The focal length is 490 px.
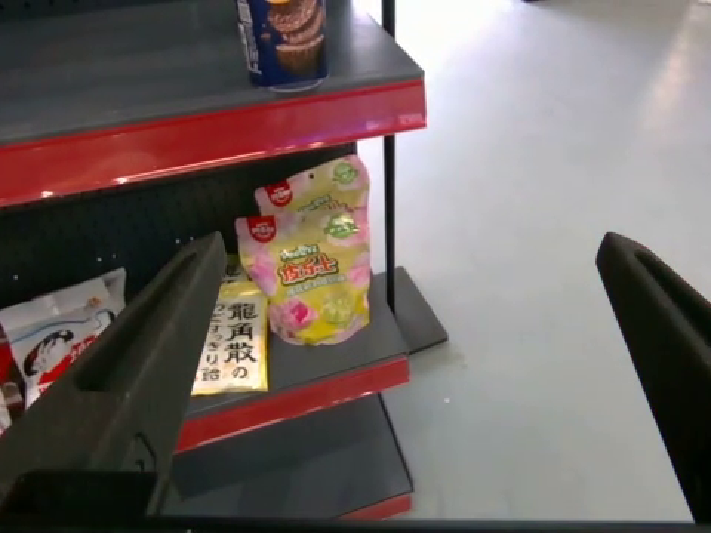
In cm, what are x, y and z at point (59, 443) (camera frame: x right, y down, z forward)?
(-4.2, 2.5, 7.0)

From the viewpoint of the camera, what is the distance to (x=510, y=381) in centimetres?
124.3

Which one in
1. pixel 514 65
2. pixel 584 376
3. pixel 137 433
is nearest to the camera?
pixel 137 433

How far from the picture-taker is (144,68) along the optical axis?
0.433 meters

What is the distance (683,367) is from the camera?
0.087 m

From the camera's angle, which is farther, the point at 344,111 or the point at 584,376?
the point at 584,376

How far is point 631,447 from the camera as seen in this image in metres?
1.126

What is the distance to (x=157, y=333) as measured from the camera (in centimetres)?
9.2

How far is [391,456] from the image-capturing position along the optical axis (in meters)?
1.013

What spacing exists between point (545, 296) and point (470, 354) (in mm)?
327

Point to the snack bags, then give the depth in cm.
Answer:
[299,253], 64.4 cm

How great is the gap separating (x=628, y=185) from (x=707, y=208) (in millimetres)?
282

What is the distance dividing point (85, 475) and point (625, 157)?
2197mm

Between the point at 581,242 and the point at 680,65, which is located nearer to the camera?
the point at 581,242

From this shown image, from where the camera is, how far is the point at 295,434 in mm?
1045

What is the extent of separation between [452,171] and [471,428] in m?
1.004

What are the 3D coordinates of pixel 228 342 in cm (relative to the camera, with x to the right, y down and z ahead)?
(-18.2, 11.1, 71.0)

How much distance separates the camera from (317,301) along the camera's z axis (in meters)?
0.680
